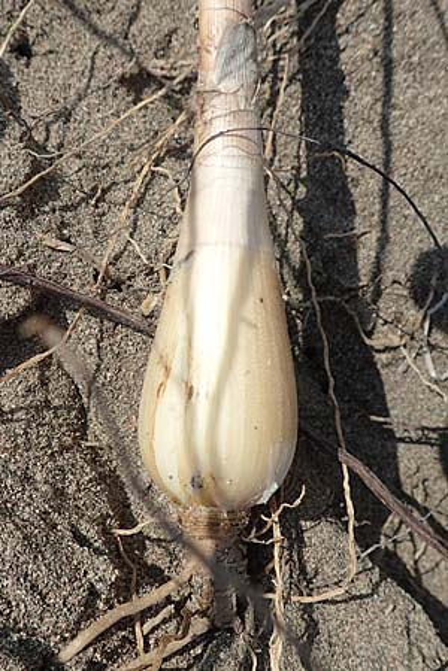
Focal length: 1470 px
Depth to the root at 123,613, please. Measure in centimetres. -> Depth: 37.0 centimetres.
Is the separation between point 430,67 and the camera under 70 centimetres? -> yes
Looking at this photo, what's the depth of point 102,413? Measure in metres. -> The camera is 0.385 metres from point 102,413.
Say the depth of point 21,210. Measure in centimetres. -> Point 21,210 sits about 39.2 centimetres away.
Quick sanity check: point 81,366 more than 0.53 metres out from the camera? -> no
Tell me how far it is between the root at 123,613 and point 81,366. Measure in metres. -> approx 0.065 metres
